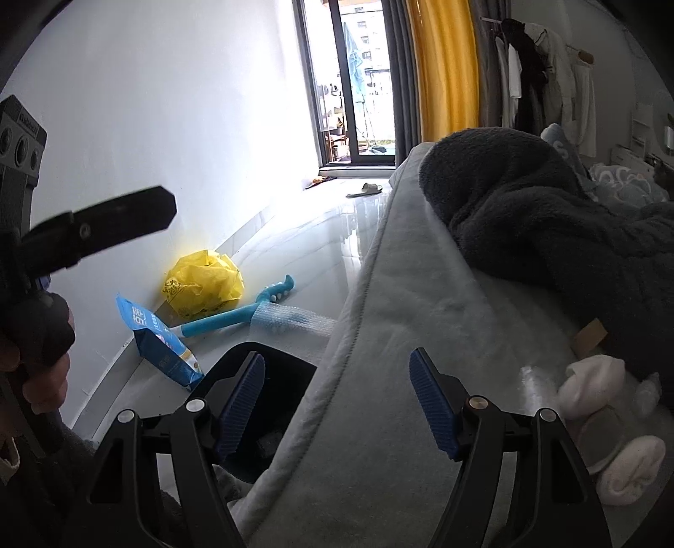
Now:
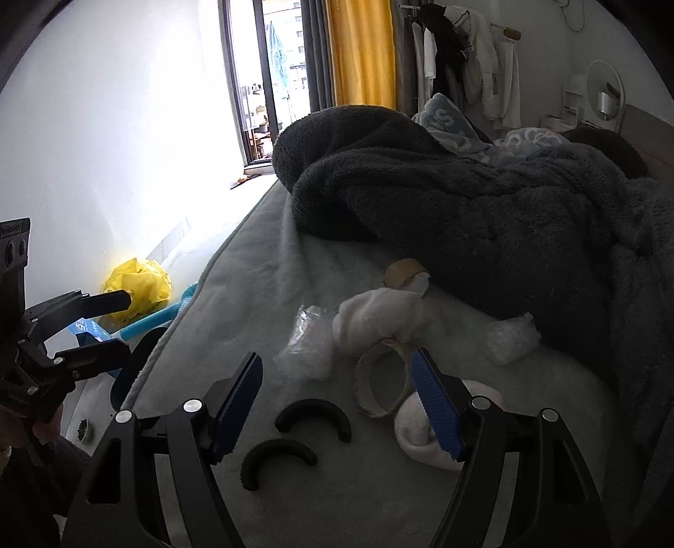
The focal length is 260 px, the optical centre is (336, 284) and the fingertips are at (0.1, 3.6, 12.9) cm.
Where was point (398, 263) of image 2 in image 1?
[592, 323]
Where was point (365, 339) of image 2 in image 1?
[596, 405]
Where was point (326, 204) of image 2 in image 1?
[513, 242]
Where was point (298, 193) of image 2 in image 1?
[485, 223]
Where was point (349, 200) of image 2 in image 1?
[545, 245]
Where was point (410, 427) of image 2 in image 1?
[620, 478]
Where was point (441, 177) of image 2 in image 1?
[607, 232]
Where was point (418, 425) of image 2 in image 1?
[625, 475]
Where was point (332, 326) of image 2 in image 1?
[562, 390]
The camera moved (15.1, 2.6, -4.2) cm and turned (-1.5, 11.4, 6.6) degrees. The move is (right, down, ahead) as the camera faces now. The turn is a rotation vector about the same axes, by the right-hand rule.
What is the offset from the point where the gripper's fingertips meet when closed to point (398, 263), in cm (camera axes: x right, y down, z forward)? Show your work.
Same point in image 1: (592, 323)
Lens distortion: too large to triangulate
Depth by eye ≈ 23.5 cm
Right of the camera = (x − centre x) × depth ÷ focal length = (398 − 336) × 23.5 ÷ 260 = 5.6 cm
Down from the camera = (y − centre y) × depth ÷ focal length = (263 − 284) × 23.5 ÷ 260 = -1.9 cm
From the fingertips = (right, down, depth) − fingertips = (5.6, -1.9, 23.5) − (0.1, 3.6, 12.9) = (5.5, -5.5, 10.6) cm
Between the fingers? no
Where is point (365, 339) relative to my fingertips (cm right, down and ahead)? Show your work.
Same point in image 1: (596, 405)
Lens distortion: too large to triangulate
Depth by eye ≈ 17.3 cm
Right of the camera = (x − centre x) × depth ÷ focal length = (365 − 336) × 17.3 ÷ 260 = 1.9 cm
Down from the camera = (y − centre y) × depth ÷ focal length = (339 − 284) × 17.3 ÷ 260 = 3.7 cm
From the fingertips = (right, down, depth) − fingertips = (1.9, 3.7, 17.3) − (0.1, 3.6, 12.9) = (1.8, 0.1, 4.4) cm
Between the fingers? no
